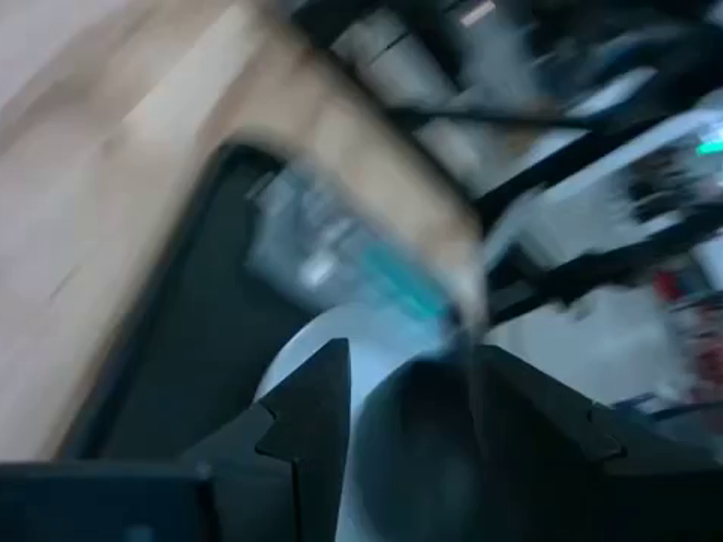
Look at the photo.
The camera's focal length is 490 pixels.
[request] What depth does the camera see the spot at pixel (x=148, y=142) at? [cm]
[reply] Around 36.3 cm.
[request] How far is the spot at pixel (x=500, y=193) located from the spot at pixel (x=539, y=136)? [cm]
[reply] Around 9.9 cm.
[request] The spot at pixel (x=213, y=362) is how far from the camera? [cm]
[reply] Around 31.6 cm.
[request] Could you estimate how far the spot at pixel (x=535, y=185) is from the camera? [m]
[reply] Around 0.723 m.
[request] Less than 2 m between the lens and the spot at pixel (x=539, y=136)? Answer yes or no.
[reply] Yes.
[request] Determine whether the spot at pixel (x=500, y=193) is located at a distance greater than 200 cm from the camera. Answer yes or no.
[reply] No.
